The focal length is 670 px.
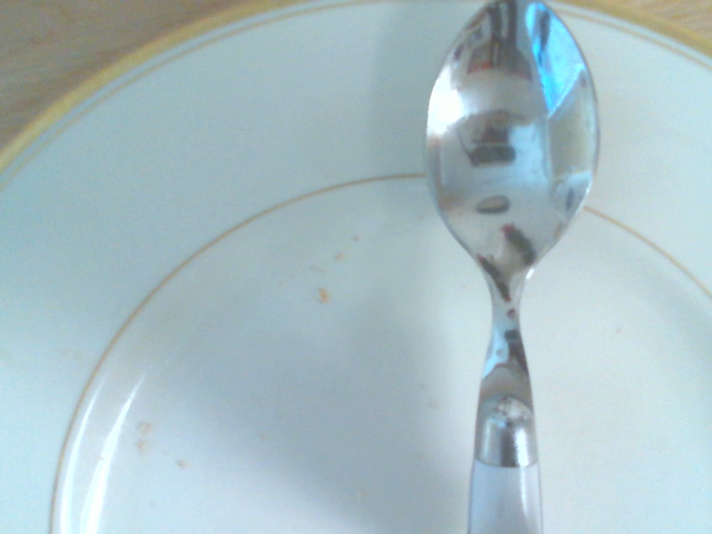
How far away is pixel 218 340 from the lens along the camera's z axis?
15.8 cm

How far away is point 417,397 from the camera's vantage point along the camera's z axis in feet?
0.522

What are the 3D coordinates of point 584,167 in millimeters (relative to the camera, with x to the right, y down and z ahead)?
(48, -20, 143)

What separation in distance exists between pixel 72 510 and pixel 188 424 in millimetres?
30

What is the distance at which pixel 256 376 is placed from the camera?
0.158 m

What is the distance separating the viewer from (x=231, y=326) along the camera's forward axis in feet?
0.519

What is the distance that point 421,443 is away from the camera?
15.8cm

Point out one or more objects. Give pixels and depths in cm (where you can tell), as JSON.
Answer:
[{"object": "plate", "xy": [277, 388], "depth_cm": 15.8}, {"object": "shiny spoon bowl", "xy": [513, 145]}]

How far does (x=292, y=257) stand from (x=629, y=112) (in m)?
0.082

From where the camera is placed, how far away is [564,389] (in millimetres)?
161

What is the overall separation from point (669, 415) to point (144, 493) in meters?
0.123

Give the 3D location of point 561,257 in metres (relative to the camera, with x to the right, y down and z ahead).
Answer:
(0.049, -0.001, 0.162)

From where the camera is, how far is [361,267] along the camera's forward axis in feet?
0.524

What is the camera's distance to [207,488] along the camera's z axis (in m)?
0.156

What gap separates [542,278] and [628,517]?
59mm
